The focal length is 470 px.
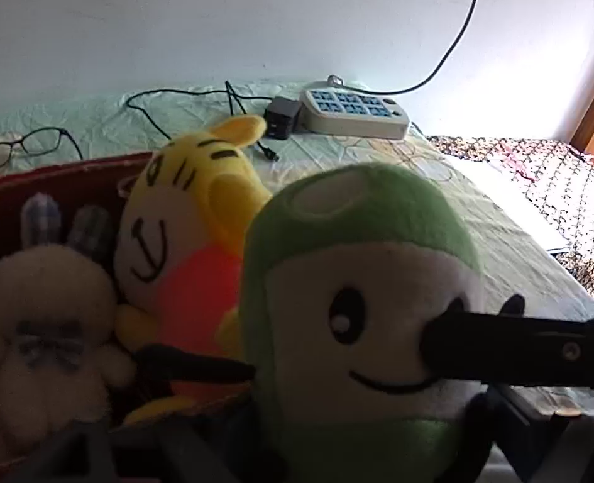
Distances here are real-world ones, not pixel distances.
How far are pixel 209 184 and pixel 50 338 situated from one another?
121mm

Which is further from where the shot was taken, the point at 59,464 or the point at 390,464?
the point at 390,464

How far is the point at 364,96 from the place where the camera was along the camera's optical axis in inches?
28.77

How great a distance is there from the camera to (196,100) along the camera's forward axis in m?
0.68

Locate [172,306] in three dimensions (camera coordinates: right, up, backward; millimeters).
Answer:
(-63, -31, -227)

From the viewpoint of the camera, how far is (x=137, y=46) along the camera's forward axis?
2.092 ft

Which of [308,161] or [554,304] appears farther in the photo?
[308,161]

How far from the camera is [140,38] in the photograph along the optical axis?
0.63 meters

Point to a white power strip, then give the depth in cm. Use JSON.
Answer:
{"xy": [354, 112], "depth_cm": 67.4}

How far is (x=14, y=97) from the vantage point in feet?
1.91

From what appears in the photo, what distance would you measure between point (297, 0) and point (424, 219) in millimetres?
710

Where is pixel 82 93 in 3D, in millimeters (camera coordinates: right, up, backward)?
(-337, 226, -641)

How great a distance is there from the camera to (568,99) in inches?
47.42

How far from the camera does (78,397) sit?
21.9 cm

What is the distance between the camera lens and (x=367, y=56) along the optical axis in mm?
837

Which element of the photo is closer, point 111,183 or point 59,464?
point 59,464

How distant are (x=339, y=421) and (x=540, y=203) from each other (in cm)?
98.9

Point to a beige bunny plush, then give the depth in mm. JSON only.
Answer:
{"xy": [46, 323], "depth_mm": 226}

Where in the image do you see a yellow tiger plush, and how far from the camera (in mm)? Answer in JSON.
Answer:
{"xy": [184, 234], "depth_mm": 235}

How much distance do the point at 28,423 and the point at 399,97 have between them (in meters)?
0.91
